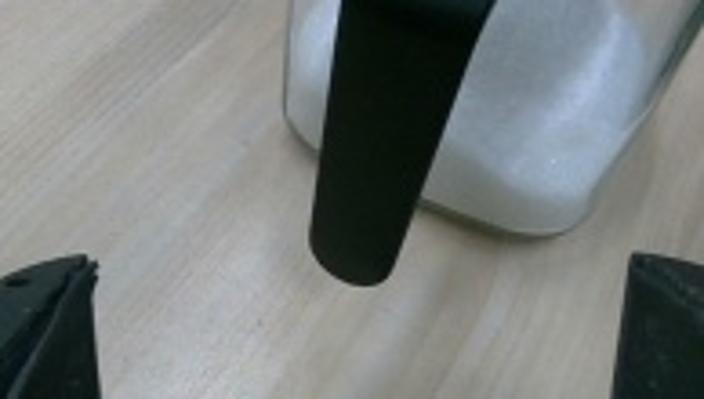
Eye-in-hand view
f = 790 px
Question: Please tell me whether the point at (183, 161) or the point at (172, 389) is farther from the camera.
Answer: the point at (183, 161)

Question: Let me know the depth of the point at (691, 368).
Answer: 8.6 cm

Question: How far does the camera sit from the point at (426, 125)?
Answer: 11.4 cm

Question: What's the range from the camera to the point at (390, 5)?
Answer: 10.5 cm

